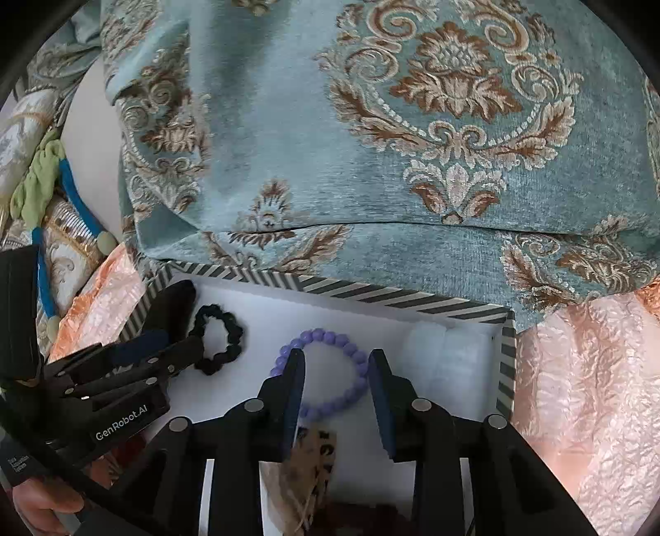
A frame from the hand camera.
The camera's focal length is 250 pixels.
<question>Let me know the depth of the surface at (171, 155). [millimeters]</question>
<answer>239</answer>
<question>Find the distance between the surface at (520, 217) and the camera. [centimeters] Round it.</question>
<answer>16</answer>
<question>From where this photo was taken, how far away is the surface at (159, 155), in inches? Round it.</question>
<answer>9</answer>
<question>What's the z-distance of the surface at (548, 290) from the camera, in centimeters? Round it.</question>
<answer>14</answer>
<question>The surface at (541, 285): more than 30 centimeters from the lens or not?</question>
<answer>No</answer>
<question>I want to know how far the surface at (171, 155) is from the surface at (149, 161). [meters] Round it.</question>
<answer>0.03</answer>
